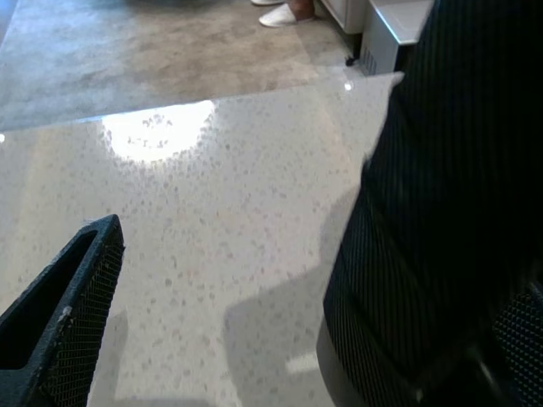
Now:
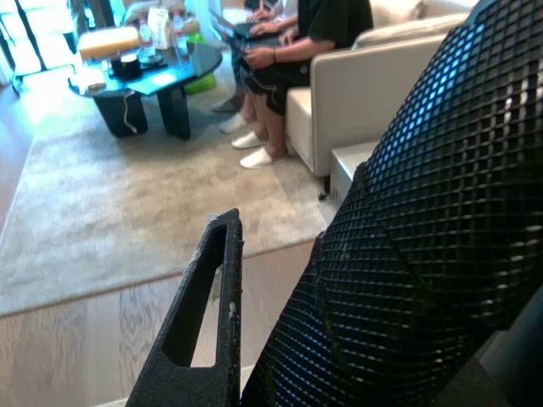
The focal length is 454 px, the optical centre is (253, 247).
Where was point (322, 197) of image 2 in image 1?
[350, 61]
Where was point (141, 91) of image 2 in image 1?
out of view
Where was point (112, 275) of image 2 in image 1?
hidden
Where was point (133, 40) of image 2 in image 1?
out of view
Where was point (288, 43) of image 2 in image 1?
out of view
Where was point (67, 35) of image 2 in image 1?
out of view
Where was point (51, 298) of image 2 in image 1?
hidden
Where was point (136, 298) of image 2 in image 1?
hidden
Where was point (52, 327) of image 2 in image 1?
hidden
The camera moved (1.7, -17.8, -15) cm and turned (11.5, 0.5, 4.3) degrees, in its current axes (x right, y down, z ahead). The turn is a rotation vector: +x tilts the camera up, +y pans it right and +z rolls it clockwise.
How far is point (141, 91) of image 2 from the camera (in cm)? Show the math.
Same point in image 1: out of view, so can't triangulate
Depth by eye ≈ 244.3 cm
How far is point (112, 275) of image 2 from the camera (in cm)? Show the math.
Same point in image 1: hidden, so can't triangulate
Depth by eye ≈ 191.7 cm
